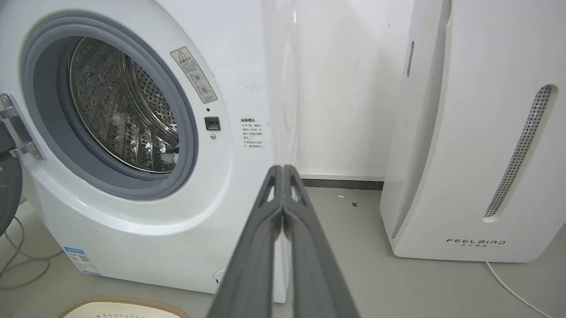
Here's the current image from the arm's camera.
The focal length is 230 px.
distance to the surface at (354, 221) minus distance to the surface at (308, 15) ... 111mm
Distance (the surface at (392, 295), the surface at (43, 314)) ... 926mm
depth offset the surface at (392, 295) relative to the surface at (487, 113) ... 152mm
